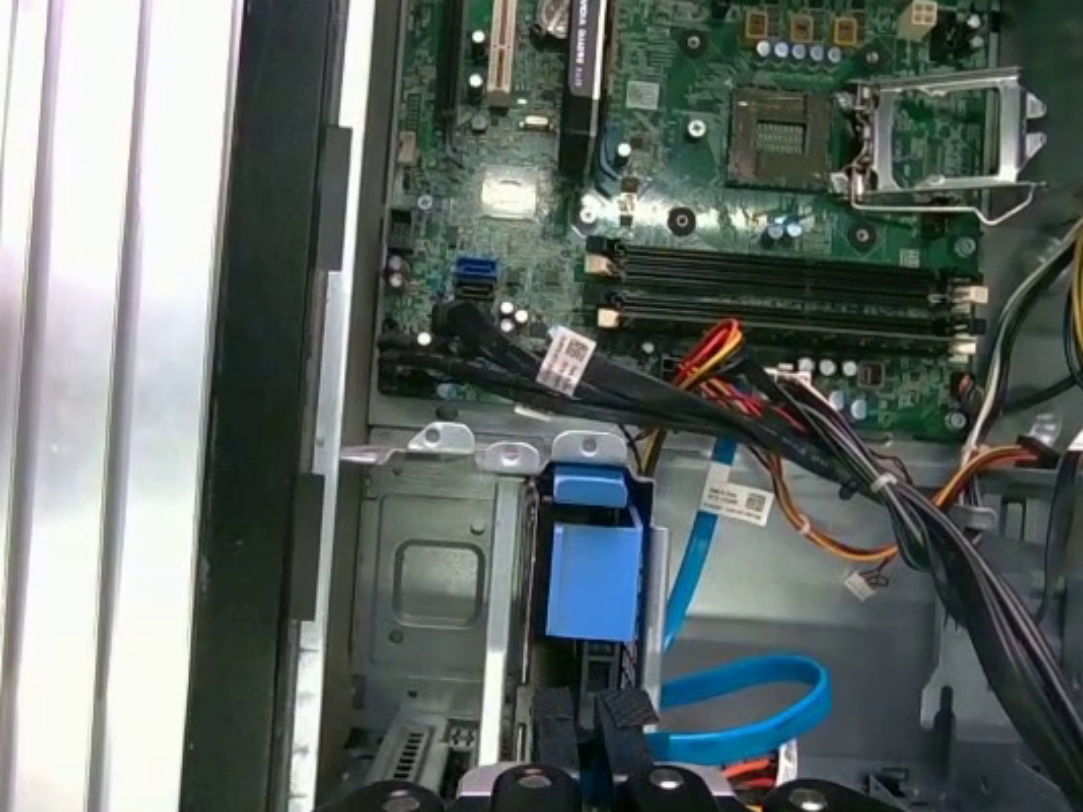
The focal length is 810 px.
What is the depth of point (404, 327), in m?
0.33
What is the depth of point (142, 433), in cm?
34.7
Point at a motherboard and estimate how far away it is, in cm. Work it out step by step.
Position in the image: (635, 132)
Endpoints: (393, 140), (956, 180)
Size in pixels = sqrt((956 - 393)^2 + (180 - 140)^2) = 564 px
Physical size ≈ 22.6 cm
Depth = focal length * physical size / size in pixels = 810 * 22.6 / 564 = 32.5 cm
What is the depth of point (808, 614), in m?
0.34
